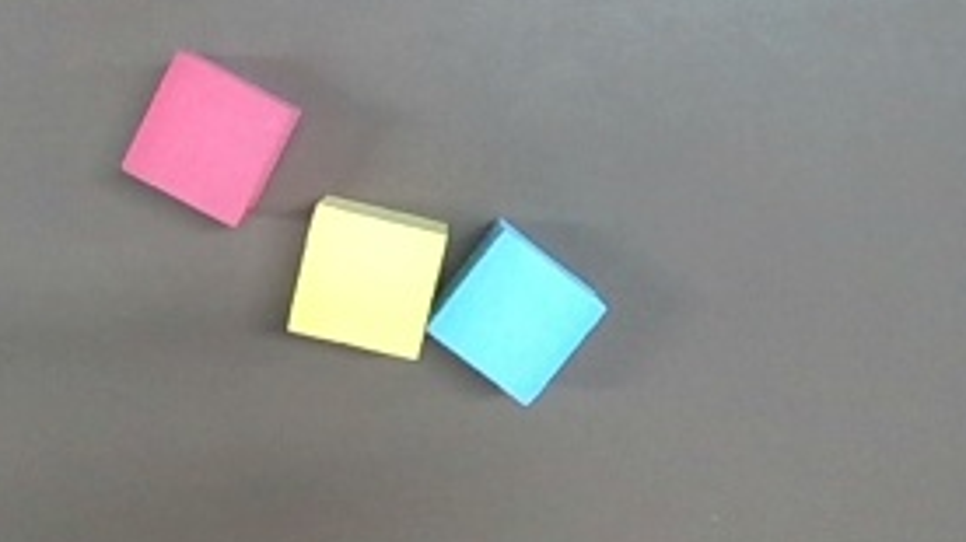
[request] Tell me how wide the blue cube at (512, 312) is.
[reply] 65 millimetres
[request] How wide must the gripper open to fit around the yellow block at (372, 260)?
[reply] 62 millimetres
[request] From where this photo was taken, how far away is the red-pink block at (208, 145)?
[reply] 612 millimetres
